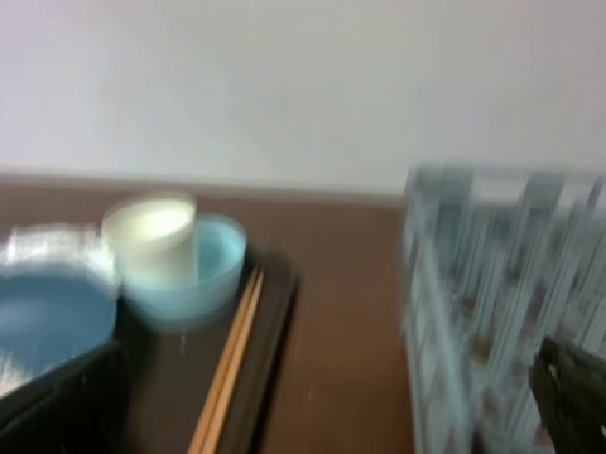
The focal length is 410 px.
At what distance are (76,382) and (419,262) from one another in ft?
0.901

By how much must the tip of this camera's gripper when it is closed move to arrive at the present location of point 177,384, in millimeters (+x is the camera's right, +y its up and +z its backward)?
(-99, -84, -219)

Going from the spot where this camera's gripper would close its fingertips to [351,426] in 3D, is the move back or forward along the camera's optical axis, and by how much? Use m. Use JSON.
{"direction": "forward", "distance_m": 0.188}

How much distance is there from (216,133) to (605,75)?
53.3cm

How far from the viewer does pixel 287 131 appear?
0.603 meters

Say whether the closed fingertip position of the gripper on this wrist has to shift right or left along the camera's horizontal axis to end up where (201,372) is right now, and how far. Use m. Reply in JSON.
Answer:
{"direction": "left", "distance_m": 0.083}

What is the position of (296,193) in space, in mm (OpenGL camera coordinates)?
(-10, 52, -643)

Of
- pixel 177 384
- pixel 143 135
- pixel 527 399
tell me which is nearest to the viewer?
pixel 527 399

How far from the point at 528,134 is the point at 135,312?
1.747 feet

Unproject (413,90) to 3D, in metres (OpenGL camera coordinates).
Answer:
(0.150, 0.186, -0.546)

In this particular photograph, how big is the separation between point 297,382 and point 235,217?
0.981 feet

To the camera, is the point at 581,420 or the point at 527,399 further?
the point at 527,399

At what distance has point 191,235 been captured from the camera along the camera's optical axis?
35.8 centimetres

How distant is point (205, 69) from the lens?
584 millimetres

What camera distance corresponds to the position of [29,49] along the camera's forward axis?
2.022ft

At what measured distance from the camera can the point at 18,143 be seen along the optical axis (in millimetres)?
692

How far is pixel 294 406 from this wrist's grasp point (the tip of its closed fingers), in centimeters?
22.5

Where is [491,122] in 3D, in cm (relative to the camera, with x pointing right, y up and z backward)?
(26.0, 14.3, -54.7)

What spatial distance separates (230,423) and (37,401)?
0.788 ft

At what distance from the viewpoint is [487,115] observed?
0.543 m

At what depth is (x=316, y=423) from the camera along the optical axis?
0.286 m

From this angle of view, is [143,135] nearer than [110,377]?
No

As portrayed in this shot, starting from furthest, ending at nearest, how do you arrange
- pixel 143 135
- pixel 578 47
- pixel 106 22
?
pixel 143 135, pixel 106 22, pixel 578 47

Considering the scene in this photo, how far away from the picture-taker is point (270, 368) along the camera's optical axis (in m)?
0.329

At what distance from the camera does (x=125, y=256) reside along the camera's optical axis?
336 millimetres

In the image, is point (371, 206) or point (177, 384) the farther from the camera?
point (371, 206)

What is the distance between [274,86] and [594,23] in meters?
0.411
